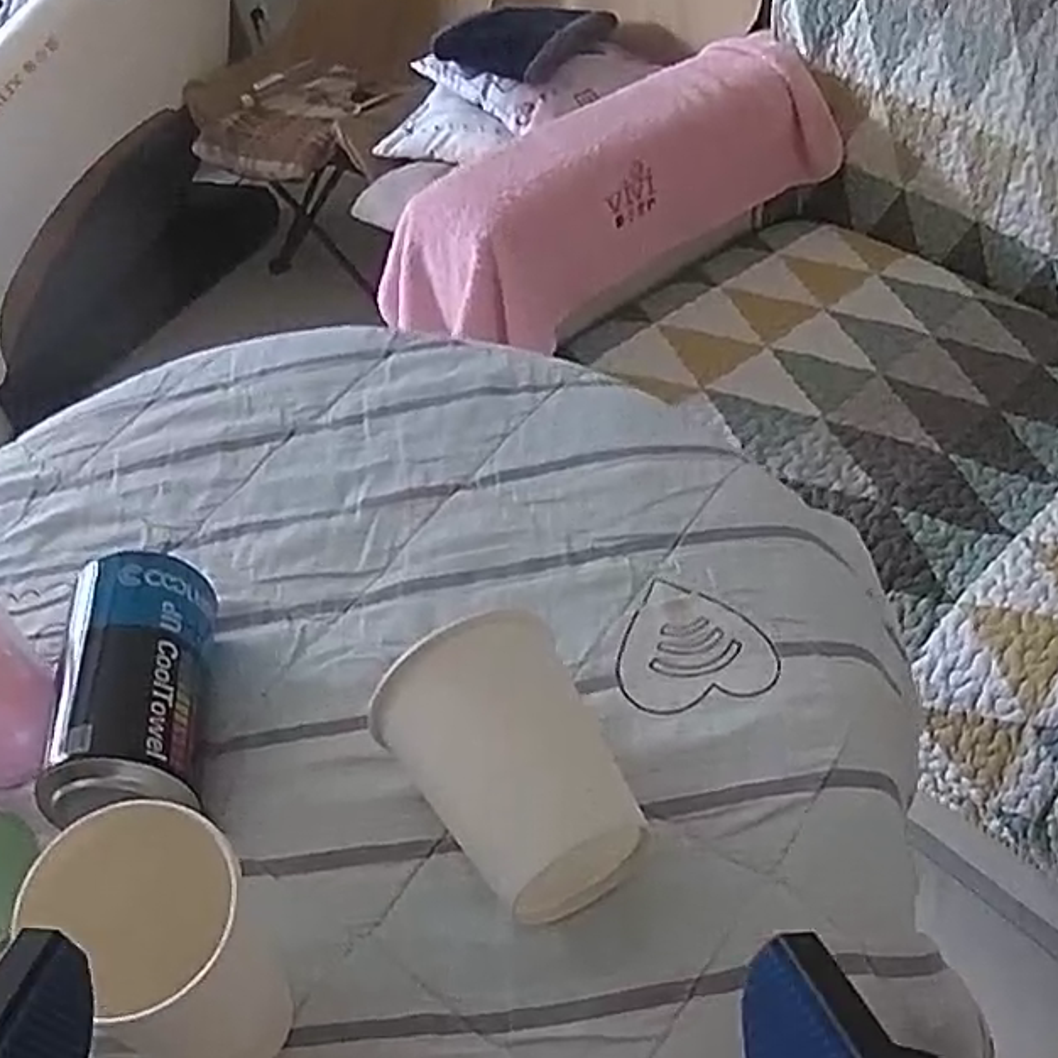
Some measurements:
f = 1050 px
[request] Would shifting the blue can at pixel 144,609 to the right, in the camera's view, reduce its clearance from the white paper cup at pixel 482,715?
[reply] yes
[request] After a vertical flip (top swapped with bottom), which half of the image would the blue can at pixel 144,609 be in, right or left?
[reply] left
